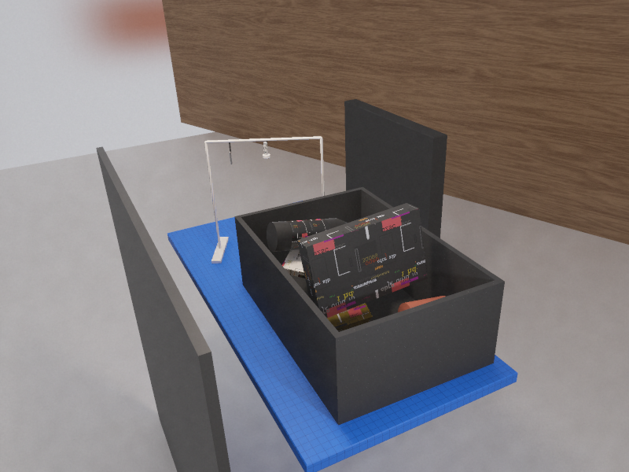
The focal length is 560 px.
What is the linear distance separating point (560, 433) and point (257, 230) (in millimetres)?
1442

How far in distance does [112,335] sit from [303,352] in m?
1.838

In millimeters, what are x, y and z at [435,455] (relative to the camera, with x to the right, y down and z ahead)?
(445, 806, 2038)

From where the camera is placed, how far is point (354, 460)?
203.5 centimetres

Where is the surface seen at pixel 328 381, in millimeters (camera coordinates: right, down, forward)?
(28, 292, 1118)

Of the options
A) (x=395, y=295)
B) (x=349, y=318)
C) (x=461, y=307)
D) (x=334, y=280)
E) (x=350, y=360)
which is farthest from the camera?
(x=395, y=295)

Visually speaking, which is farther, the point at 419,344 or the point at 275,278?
the point at 275,278

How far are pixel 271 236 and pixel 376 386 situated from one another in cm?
47.9

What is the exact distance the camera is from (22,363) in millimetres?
2602

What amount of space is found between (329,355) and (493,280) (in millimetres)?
391

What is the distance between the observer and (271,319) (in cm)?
140.8

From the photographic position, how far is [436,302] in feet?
3.646

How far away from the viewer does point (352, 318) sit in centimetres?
134.2

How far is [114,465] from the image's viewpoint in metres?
2.062

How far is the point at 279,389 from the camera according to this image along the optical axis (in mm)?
1223

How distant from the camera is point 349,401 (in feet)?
3.644

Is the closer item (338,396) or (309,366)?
(338,396)
